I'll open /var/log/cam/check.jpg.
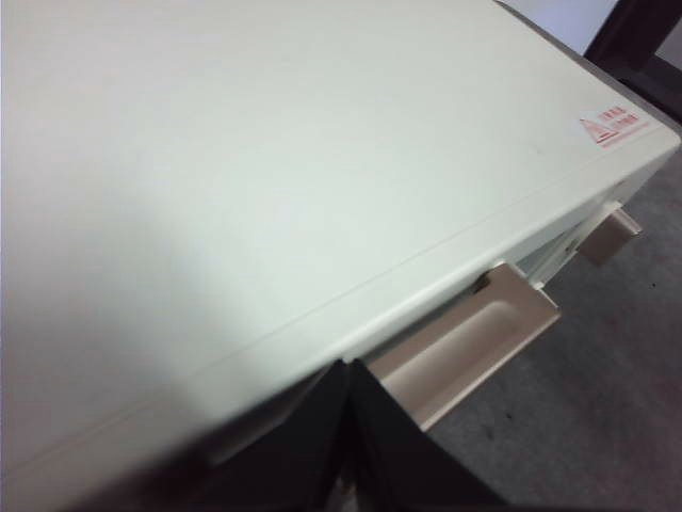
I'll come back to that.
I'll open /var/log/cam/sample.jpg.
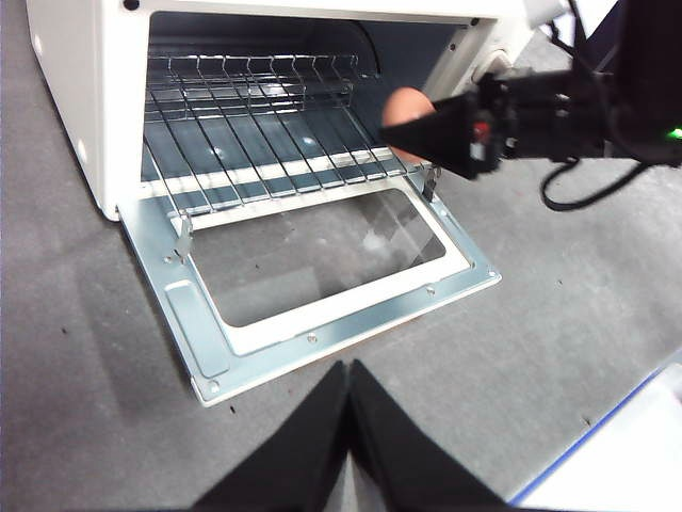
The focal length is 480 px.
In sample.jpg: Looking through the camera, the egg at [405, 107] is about 14.8 inches away.
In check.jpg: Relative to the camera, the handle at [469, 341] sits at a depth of 5.8 inches.
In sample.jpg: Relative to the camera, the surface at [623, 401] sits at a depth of 18.9 inches.
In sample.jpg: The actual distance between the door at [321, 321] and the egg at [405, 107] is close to 7.0 inches.
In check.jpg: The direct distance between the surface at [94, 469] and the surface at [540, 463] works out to 12.7 inches.
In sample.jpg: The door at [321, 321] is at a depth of 14.3 inches.
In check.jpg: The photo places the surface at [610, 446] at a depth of 14.3 inches.
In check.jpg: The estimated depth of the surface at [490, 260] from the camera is 6.2 inches.
